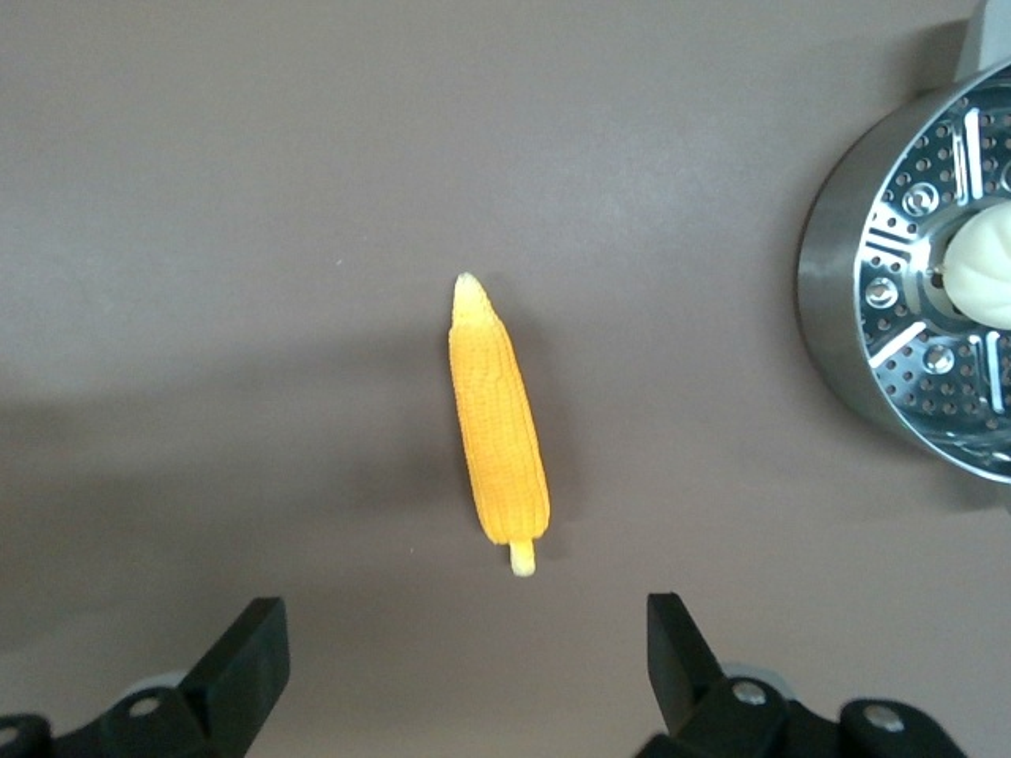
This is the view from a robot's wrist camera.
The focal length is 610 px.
(1) How long is it, the corn seen at [498, 428], in centimeters? Leave out the unit.
Solution: 20.9
(2) Grasp planning: width of the corn seen at [498, 428], in centimeters? Leave out the unit.
Solution: 4.7
(3) Camera distance of the corn seen at [498, 428], in centimeters? Leave out the unit.
Solution: 38.6
